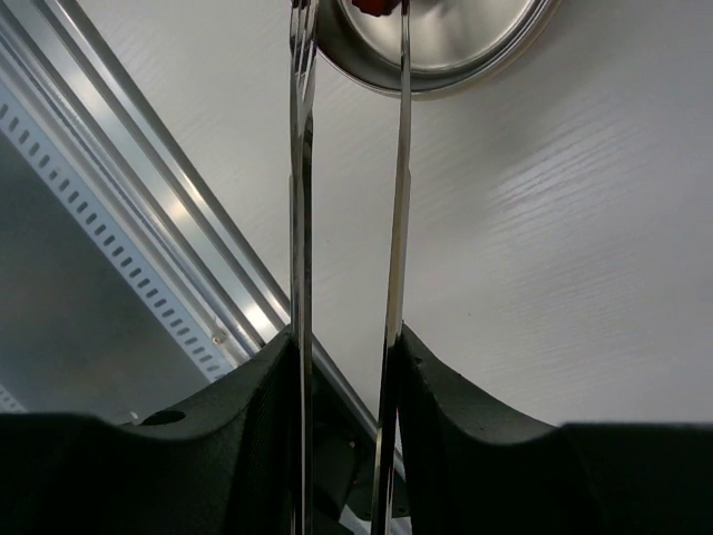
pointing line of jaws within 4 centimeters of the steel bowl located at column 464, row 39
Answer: nope
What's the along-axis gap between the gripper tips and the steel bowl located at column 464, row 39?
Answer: 0.141 meters
